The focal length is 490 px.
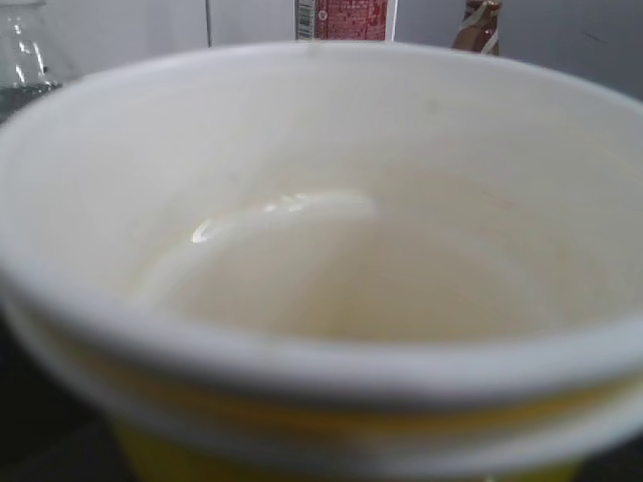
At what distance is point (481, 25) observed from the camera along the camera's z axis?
519mm
